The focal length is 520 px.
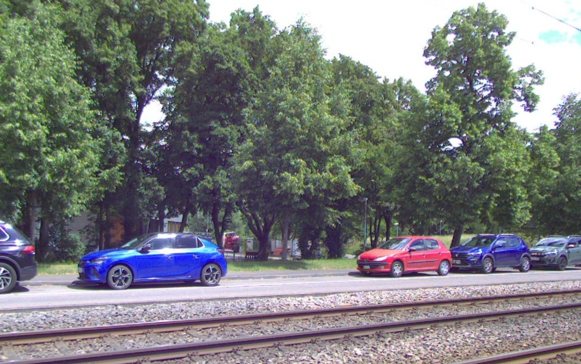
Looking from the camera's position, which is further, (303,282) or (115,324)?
(303,282)

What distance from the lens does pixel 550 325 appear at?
9.06 metres

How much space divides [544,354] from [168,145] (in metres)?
23.4

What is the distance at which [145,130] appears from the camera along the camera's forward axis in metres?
29.2

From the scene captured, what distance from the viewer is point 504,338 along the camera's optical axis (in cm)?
793

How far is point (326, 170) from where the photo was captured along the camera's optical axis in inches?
763

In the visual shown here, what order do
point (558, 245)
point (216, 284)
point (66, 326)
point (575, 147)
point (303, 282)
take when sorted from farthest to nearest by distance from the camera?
point (575, 147)
point (558, 245)
point (303, 282)
point (216, 284)
point (66, 326)

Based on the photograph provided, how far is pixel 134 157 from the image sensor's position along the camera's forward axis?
1156 inches

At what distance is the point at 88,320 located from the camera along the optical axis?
757 centimetres

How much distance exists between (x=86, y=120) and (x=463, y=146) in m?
19.3

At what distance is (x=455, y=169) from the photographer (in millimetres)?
25668

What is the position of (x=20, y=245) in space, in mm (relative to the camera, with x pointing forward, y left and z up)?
(11376, 6189, -1382)

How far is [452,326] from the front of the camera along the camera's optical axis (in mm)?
8539

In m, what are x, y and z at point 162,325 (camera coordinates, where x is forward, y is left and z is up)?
(7.57, 1.93, -2.07)

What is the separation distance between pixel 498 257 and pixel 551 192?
14.2 m

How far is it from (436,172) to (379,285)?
1275 cm

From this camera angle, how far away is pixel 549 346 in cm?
727

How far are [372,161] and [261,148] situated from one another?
1063 cm

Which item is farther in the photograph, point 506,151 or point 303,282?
point 506,151

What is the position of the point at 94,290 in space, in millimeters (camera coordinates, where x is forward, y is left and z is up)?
(11837, 4664, -2443)

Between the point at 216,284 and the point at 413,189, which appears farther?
the point at 413,189

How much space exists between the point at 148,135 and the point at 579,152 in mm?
26157

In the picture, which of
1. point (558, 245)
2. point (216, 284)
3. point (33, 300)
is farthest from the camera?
point (558, 245)
